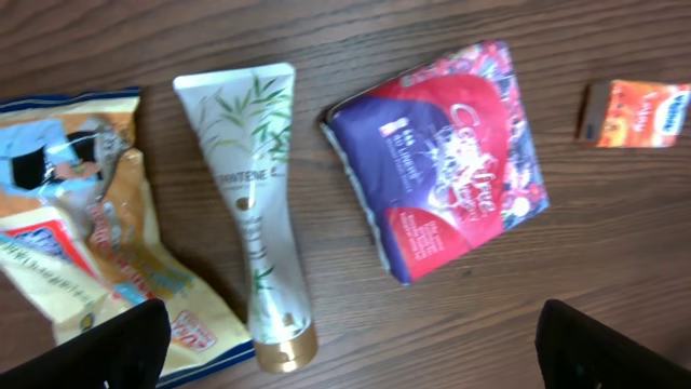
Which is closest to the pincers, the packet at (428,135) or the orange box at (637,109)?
the packet

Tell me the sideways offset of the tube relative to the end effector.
left: 6.9 cm

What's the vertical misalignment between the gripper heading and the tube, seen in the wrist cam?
up: 2.9 cm

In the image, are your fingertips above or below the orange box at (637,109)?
below

